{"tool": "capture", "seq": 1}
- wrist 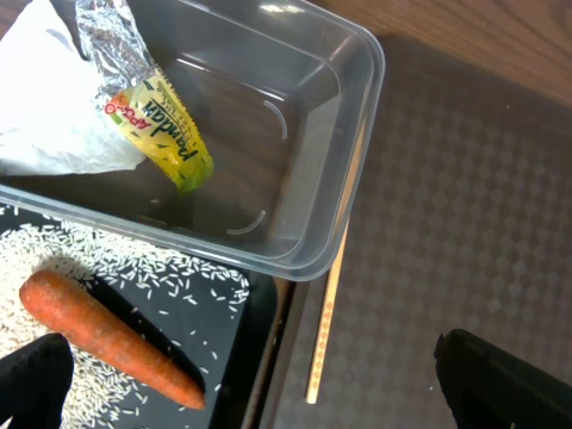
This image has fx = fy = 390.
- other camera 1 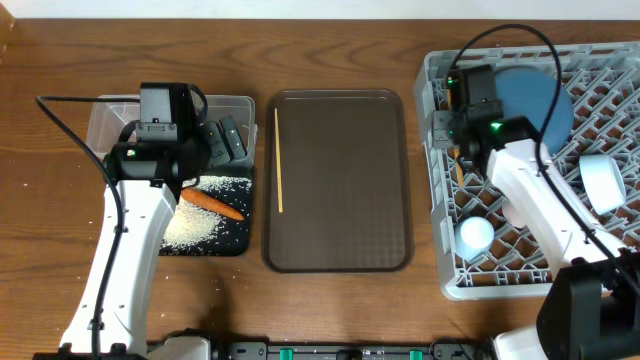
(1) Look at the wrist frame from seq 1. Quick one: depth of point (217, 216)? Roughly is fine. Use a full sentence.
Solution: Along the camera's viewing axis, point (217, 216) is 27 cm out.
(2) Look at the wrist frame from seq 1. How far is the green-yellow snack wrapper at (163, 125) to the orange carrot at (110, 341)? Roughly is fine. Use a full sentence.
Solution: Measured point to point, the green-yellow snack wrapper at (163, 125) and the orange carrot at (110, 341) are 13 cm apart.
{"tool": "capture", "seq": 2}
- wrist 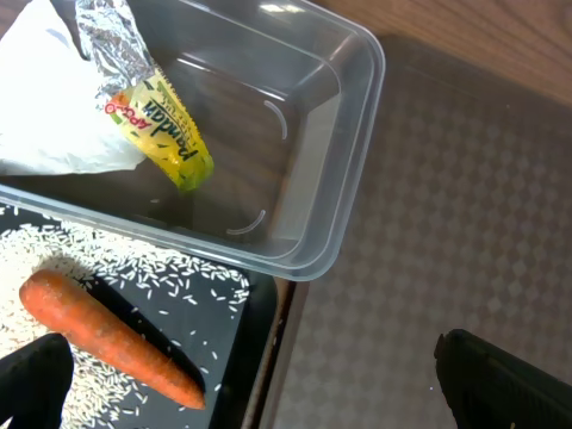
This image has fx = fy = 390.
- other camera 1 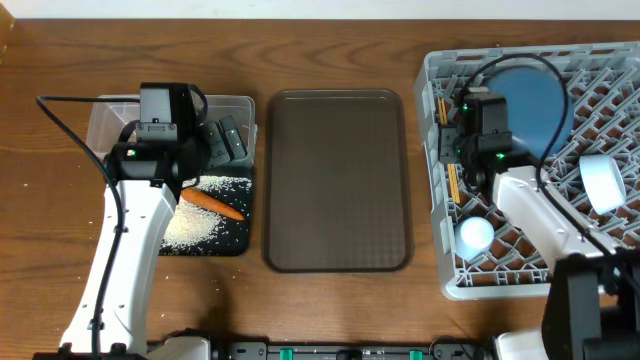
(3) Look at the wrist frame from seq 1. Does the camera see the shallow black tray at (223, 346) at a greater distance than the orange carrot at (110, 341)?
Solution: Yep
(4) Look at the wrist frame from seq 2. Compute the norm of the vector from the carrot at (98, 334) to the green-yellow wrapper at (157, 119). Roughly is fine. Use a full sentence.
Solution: The 3D distance between the carrot at (98, 334) and the green-yellow wrapper at (157, 119) comes to 13 cm.
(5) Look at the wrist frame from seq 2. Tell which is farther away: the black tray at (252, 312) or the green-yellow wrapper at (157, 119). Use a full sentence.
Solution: Between the black tray at (252, 312) and the green-yellow wrapper at (157, 119), the greater distance from the camera belongs to the black tray.
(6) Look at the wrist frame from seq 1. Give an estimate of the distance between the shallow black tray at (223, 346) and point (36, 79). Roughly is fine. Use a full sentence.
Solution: The shallow black tray at (223, 346) and point (36, 79) are 21 cm apart.
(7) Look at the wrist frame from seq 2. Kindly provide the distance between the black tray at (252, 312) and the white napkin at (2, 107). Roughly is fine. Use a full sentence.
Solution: The straight-line distance between the black tray at (252, 312) and the white napkin at (2, 107) is 20 cm.
